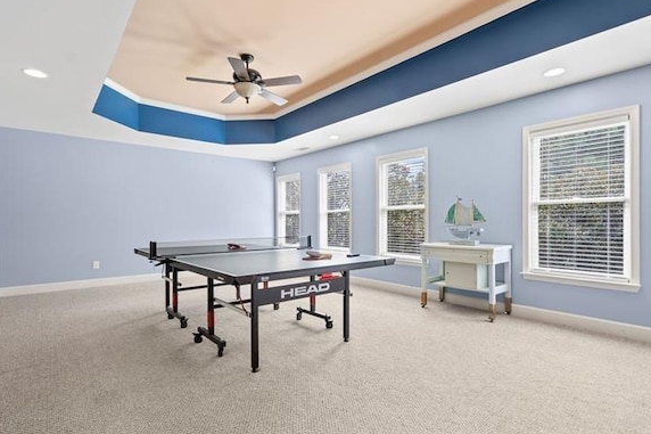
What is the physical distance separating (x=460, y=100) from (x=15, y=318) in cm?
557

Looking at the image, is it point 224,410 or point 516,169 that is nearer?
point 224,410

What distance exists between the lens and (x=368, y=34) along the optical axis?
366cm

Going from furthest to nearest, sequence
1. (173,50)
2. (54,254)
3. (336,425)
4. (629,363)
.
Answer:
(54,254) → (173,50) → (629,363) → (336,425)

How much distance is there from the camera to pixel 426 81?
3.84m

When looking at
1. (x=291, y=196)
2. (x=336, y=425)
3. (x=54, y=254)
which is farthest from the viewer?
(x=291, y=196)

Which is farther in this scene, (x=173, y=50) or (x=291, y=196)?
(x=291, y=196)

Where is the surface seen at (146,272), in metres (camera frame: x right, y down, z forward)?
(-3.19, 0.99, 6.34)

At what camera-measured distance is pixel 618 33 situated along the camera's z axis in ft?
8.72

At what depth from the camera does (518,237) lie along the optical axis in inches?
158

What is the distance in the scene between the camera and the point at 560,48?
287 cm

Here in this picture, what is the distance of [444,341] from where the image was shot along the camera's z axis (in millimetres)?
3214

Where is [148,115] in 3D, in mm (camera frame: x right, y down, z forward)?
(-2743, -1568, 5549)

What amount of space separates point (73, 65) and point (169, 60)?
113 cm

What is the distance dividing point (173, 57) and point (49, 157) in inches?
119

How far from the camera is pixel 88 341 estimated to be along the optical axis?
323 cm

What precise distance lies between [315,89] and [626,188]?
152 inches

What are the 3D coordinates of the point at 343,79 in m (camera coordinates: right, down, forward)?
(0.24, -1.85, 4.83)

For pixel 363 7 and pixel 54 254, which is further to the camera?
pixel 54 254

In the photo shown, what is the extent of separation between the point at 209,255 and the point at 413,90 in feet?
9.20

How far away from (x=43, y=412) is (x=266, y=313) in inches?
92.3

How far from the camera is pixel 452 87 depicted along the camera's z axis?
3.70 metres

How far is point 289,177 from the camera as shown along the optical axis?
7725 mm
